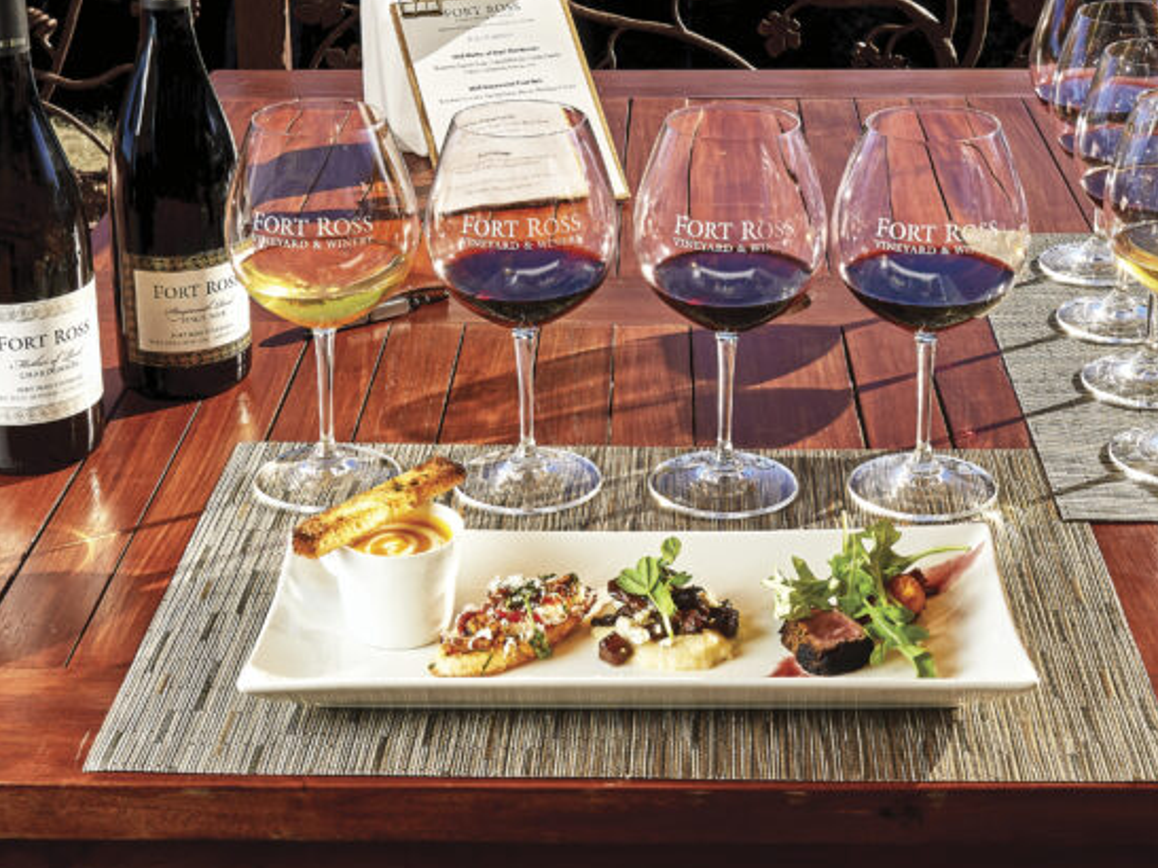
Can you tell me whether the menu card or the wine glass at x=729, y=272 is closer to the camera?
The wine glass.
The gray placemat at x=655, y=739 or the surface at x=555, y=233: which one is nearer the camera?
The gray placemat at x=655, y=739.
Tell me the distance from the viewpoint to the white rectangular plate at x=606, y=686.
1.15 m.
